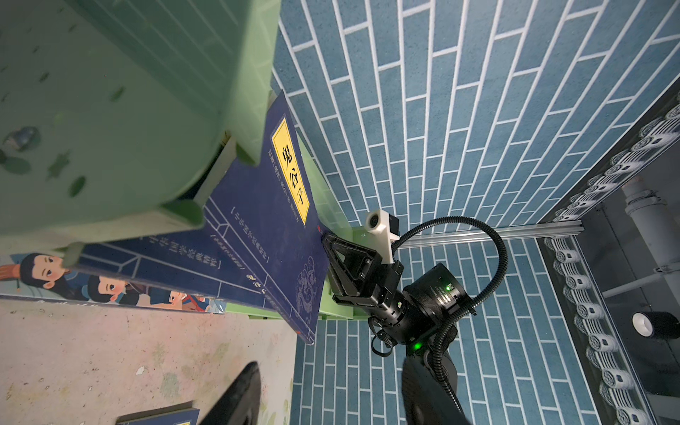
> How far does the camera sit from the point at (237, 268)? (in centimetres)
Close to 16.0 centimetres.
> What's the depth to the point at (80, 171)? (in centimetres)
6.4 centimetres or so.
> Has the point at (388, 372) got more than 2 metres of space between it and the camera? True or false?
false
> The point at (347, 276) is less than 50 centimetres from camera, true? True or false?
true
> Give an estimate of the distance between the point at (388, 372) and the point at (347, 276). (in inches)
It's about 25.8 inches.
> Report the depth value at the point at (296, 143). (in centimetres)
Looks like 19.5 centimetres.
